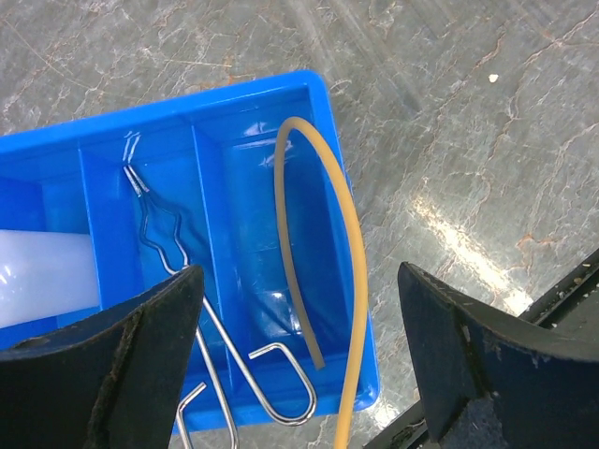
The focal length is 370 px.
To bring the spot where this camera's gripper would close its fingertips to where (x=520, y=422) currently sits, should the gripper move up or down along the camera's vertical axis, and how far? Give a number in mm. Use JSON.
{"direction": "down", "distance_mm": 17}

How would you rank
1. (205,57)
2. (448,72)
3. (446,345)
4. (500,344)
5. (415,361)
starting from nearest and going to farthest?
(500,344) → (446,345) → (415,361) → (448,72) → (205,57)

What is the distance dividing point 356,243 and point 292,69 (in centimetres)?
18.5

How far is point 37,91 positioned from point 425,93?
0.341 meters

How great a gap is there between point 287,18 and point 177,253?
219 millimetres

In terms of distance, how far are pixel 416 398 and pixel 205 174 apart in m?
0.229

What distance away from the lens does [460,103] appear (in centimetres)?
29.1

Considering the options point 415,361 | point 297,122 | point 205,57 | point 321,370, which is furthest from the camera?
point 205,57

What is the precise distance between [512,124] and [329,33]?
6.51 inches

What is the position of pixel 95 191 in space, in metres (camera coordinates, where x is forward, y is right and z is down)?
(0.259, -0.148, -0.025)

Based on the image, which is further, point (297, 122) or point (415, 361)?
point (297, 122)

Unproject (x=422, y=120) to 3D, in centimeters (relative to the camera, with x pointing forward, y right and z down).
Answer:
(29.3, 9.4, -8.5)

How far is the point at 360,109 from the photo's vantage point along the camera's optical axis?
0.980ft

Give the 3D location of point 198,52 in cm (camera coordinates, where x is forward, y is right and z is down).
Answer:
(31.6, -9.2, -15.0)

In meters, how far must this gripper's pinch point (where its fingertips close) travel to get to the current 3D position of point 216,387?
0.107

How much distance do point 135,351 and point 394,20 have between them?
0.314m

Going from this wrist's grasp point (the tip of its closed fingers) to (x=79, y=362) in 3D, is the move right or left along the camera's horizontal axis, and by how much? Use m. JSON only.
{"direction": "left", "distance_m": 0.040}

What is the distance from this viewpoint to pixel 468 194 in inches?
11.25

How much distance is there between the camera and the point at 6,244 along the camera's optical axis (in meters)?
0.206

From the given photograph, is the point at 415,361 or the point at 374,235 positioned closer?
the point at 415,361

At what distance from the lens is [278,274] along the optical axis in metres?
0.291

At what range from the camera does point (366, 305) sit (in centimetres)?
19.4

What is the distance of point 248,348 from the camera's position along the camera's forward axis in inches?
10.71

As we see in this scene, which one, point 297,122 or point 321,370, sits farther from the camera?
point 321,370

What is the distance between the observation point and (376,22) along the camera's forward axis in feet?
0.992

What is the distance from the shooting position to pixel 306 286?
11.37 inches

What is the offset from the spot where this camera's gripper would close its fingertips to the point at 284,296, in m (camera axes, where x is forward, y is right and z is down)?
(0.140, -0.014, 0.037)
